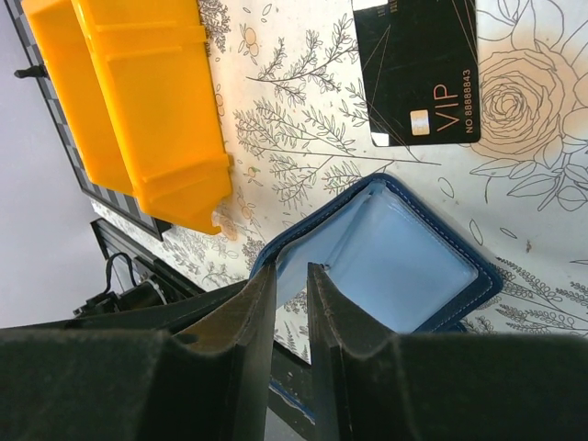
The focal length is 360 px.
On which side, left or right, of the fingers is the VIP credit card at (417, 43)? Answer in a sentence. Measured against the claw, the VIP credit card at (417, 43) lies right.
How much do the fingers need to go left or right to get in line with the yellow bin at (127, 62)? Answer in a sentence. The lateral offset of the yellow bin at (127, 62) from the gripper fingertips is 10 cm left.
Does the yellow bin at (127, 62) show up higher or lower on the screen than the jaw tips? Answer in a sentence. In the image, the yellow bin at (127, 62) appears higher than the jaw tips.
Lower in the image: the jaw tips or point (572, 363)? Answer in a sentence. In the image, point (572, 363) appears lower than the jaw tips.
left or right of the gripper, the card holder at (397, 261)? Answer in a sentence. Relative to my fingers, the card holder at (397, 261) is on my right.
